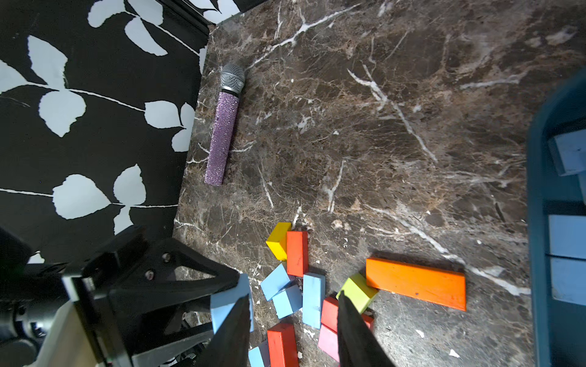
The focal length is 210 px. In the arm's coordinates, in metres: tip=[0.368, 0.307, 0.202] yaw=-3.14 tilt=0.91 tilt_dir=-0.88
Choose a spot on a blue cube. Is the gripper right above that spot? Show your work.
Blue cube: pixel (314, 280)
Going straight down, the gripper lands at: (389, 263)
Offset right in the picture ≈ -0.098 m
Offset up in the picture ≈ -0.030 m
Picture right, in the arm's axes = (cos(yaw), sin(yaw)) = (cos(-3.14), sin(-3.14)) = (-1.000, -0.002)
Picture up, in the arm's axes = (-sin(yaw), cos(yaw)) = (0.002, -1.000)
Move = offset right × picture right + offset up × picture up = -0.098 × (-1.000, -0.002) + (-0.030) × (0.002, -1.000) = (0.098, 0.030) m
New position = tip + move = (0.368, 0.307) + (0.098, 0.030) = (0.466, 0.337) m
Distance to move = √(0.098² + 0.030²) = 0.102 m
Lined up (within 0.02 m)? 0.102 ≥ 0.02, so no
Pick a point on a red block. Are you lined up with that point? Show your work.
Red block: pixel (298, 264)
Going straight down, the gripper lands at: (389, 263)
Offset right in the picture ≈ -0.126 m
Offset up in the picture ≈ -0.013 m
Picture right, in the arm's axes = (cos(yaw), sin(yaw)) = (cos(-3.14), sin(-3.14)) = (-1.000, -0.002)
Picture up, in the arm's axes = (-sin(yaw), cos(yaw)) = (0.002, -1.000)
Move = offset right × picture right + offset up × picture up = -0.126 × (-1.000, -0.002) + (-0.013) × (0.002, -1.000) = (0.126, 0.013) m
New position = tip + move = (0.368, 0.307) + (0.126, 0.013) = (0.494, 0.320) m
Distance to move = √(0.126² + 0.013²) = 0.127 m
Lined up (within 0.02 m)? 0.127 ≥ 0.02, so no
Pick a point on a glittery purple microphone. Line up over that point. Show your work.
Glittery purple microphone: pixel (233, 73)
Going straight down, the gripper lands at: (389, 263)
Offset right in the picture ≈ -0.254 m
Offset up in the picture ≈ 0.318 m
Picture right, in the arm's axes = (cos(yaw), sin(yaw)) = (cos(-3.14), sin(-3.14)) = (-1.000, -0.002)
Picture up, in the arm's axes = (-sin(yaw), cos(yaw)) = (0.002, -1.000)
Move = offset right × picture right + offset up × picture up = -0.254 × (-1.000, -0.002) + 0.318 × (0.002, -1.000) = (0.255, -0.317) m
New position = tip + move = (0.368, 0.307) + (0.255, -0.317) = (0.623, -0.010) m
Distance to move = √(0.255² + (-0.317)²) = 0.407 m
Lined up before moving (within 0.02 m)? 0.407 ≥ 0.02, so no
